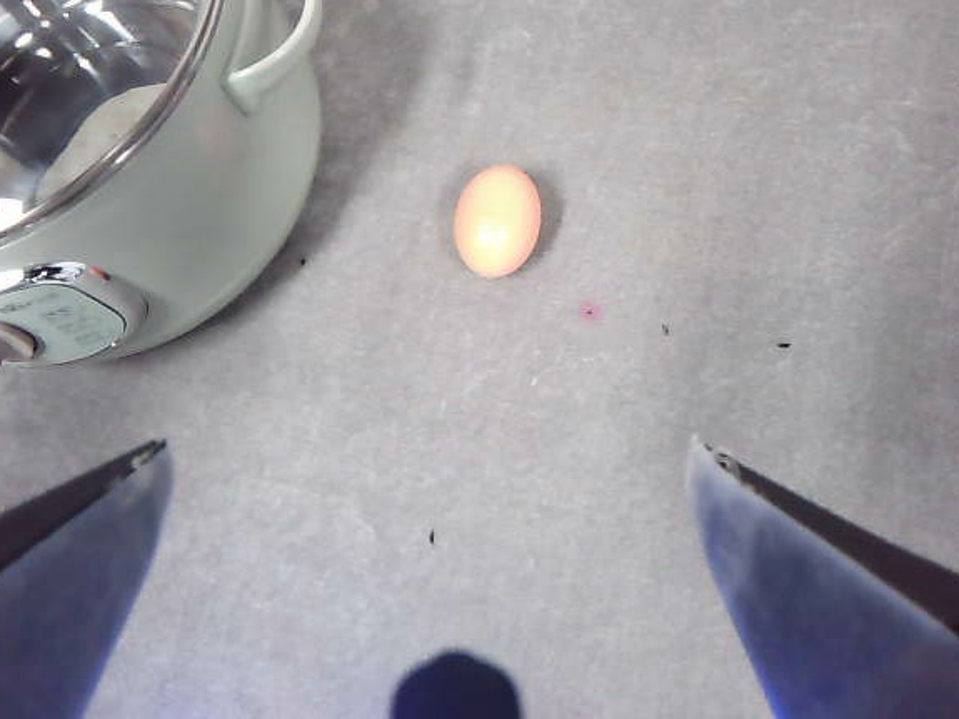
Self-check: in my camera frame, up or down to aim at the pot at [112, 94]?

up

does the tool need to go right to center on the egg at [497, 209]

yes

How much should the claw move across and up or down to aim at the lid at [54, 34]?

left by 21.3 cm and up by 6.7 cm

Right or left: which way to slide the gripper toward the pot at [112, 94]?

left

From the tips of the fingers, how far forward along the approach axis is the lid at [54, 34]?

32.4 cm

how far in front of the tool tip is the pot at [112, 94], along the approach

35.0 cm

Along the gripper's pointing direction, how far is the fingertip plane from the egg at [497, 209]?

24.0 cm

